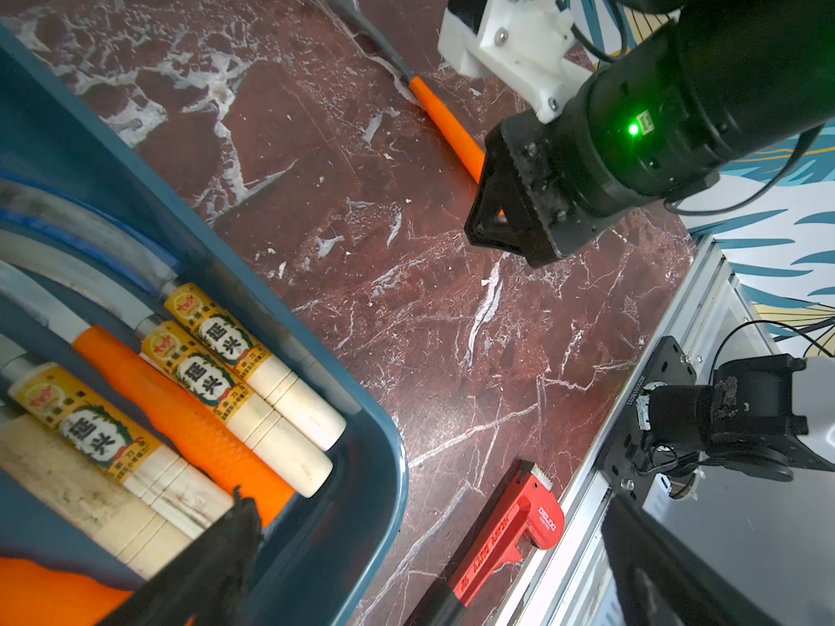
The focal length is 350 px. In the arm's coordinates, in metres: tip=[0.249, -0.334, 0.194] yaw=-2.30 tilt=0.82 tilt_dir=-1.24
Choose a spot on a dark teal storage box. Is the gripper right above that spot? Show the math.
Dark teal storage box: at (35, 142)
Spot straight below the gripper: (323, 445)
Offset right in the picture ≈ -0.167 m
Offset up in the picture ≈ 0.161 m
Picture right, in the arm's axes = (cos(yaw), sin(yaw)) = (cos(-2.30), sin(-2.30)) = (-0.666, -0.746)
Picture up, in the arm's axes = (-sin(yaw), cos(yaw)) = (0.746, -0.666)
Move = offset right × picture right + offset up × picture up = -0.167 × (-0.666, -0.746) + 0.161 × (0.746, -0.666) = (0.231, 0.017) m
New position = tip + move = (0.249, -0.334) + (0.231, 0.017) = (0.480, -0.317) m
Distance to move = √(0.231² + 0.017²) = 0.232 m
Lined up (within 0.02 m)? 0.232 ≥ 0.02, so no
